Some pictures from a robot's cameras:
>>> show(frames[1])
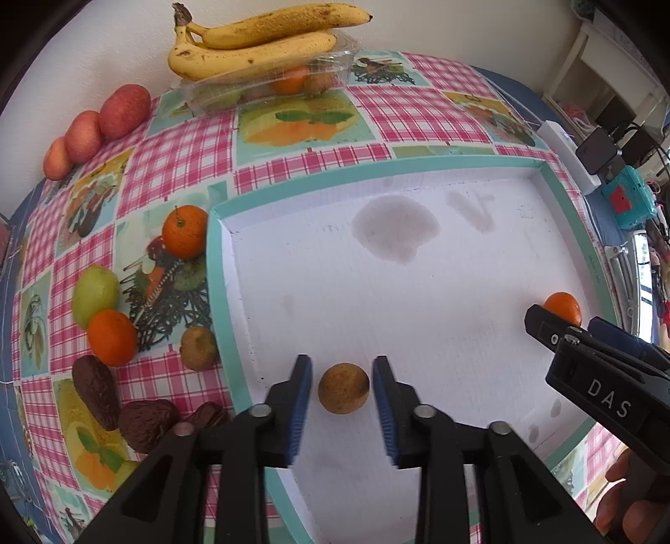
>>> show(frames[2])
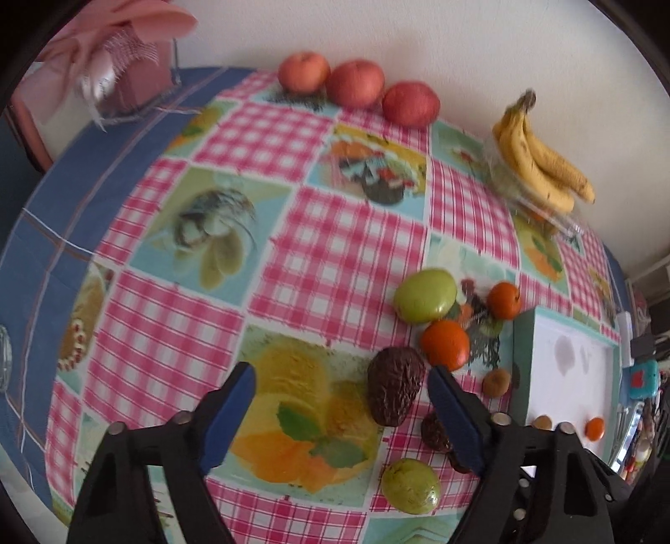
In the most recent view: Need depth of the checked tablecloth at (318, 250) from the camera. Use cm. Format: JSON {"estimate_cm": 20.2}
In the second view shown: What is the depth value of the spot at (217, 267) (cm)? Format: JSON {"estimate_cm": 18.1}
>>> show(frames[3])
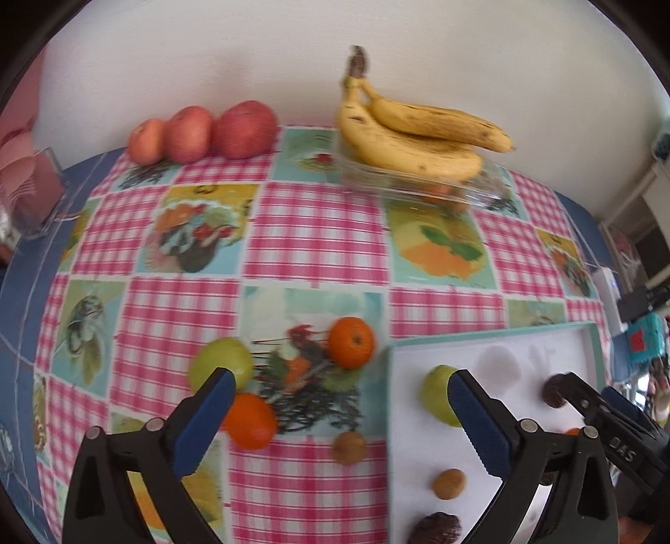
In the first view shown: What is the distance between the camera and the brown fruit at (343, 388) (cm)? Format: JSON {"estimate_cm": 11.8}
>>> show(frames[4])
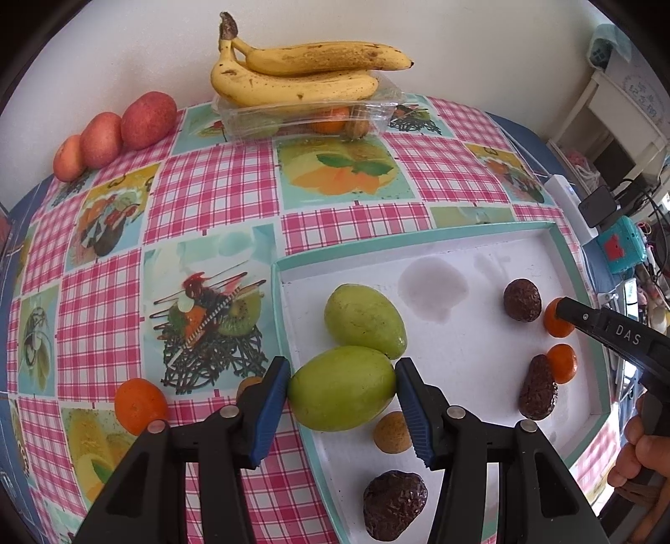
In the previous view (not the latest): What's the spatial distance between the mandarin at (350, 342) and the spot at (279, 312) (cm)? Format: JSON {"estimate_cm": 6.5}
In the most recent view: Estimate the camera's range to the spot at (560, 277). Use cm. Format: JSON {"estimate_cm": 21.1}
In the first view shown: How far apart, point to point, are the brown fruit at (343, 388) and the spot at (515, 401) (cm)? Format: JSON {"estimate_cm": 12.6}
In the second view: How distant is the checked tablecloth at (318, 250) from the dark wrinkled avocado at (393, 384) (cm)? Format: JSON {"estimate_cm": 11.6}
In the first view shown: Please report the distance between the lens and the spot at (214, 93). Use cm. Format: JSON {"estimate_cm": 16.4}
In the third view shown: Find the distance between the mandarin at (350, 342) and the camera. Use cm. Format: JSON {"estimate_cm": 17.1}
